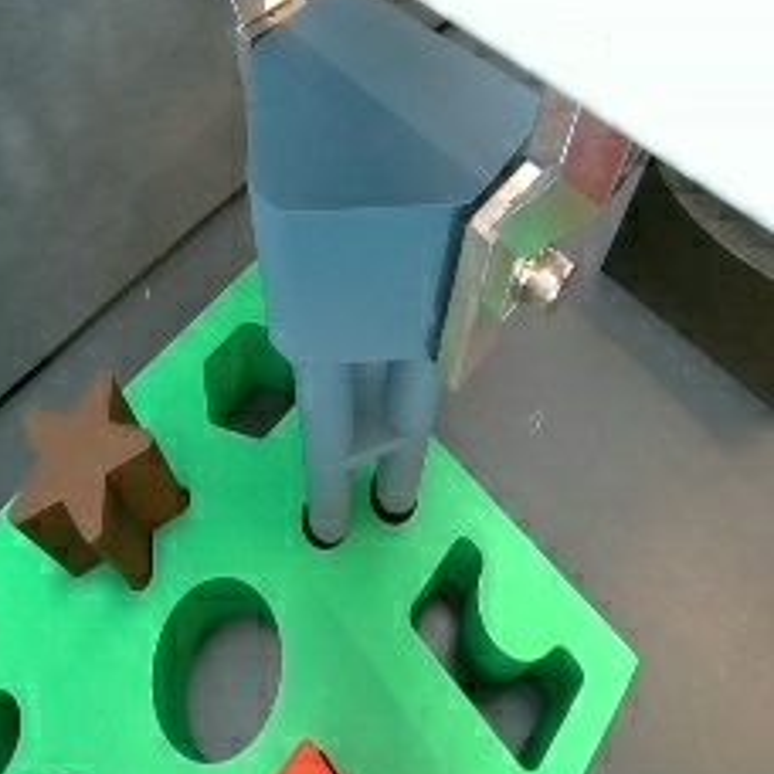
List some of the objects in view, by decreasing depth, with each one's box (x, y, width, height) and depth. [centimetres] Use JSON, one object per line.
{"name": "black curved object", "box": [604, 160, 170, 247], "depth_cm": 30.0}
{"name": "brown star block", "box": [10, 370, 180, 217], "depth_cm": 19.3}

